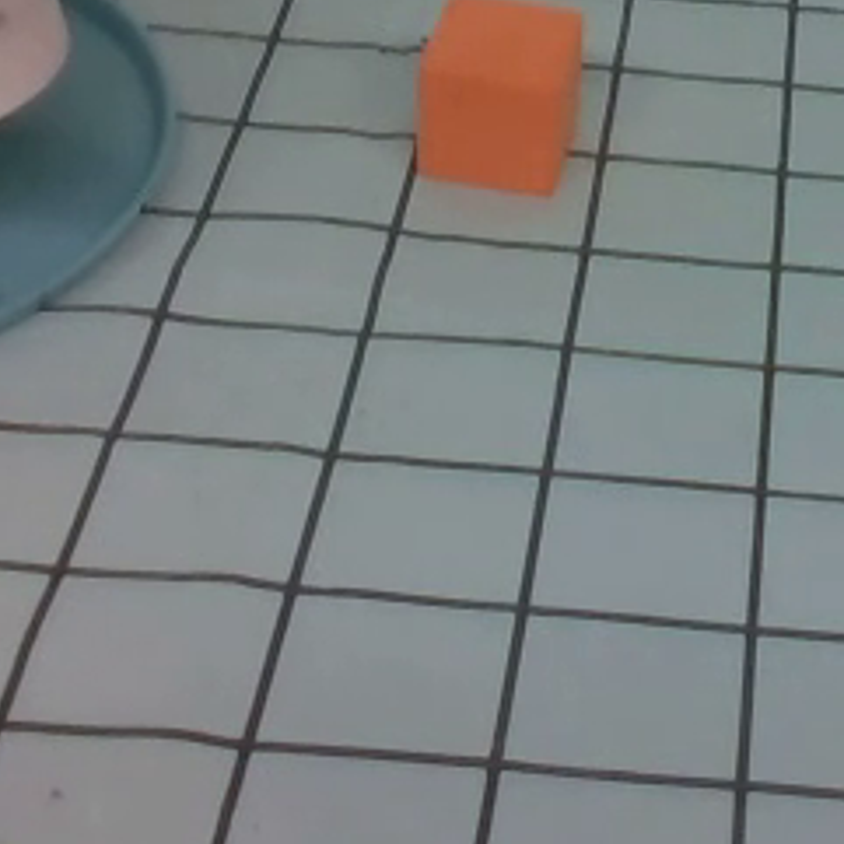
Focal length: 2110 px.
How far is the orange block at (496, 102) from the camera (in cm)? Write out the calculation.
True size ≈ 4.5 cm
Edges: (482, 182), (514, 3)
Apparent size = √((514 - 482)² + (182 - 3)²) = 182 px
Depth = focal length · true size / apparent size = 2110 · 4.5 / 182 = 52.2 cm
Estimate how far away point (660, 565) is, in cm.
43.4
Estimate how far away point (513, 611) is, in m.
0.422
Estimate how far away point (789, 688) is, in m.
0.413
